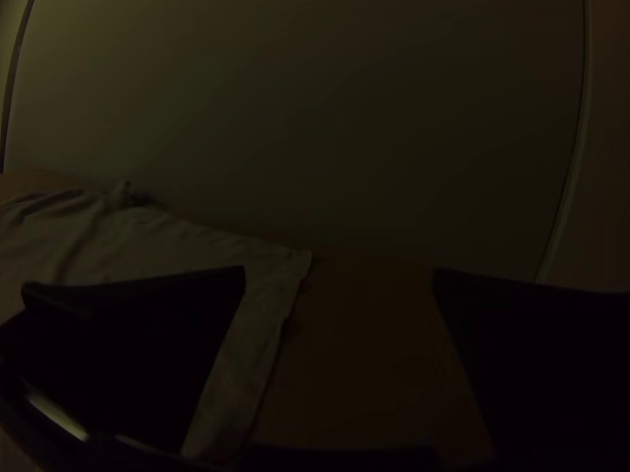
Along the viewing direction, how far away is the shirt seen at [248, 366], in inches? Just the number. 9.8
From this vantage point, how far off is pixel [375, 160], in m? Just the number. 0.550
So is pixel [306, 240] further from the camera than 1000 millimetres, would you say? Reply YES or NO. NO
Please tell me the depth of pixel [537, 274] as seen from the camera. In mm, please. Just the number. 602
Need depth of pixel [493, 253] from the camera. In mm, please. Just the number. 589
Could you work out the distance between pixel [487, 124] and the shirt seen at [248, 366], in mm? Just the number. 585
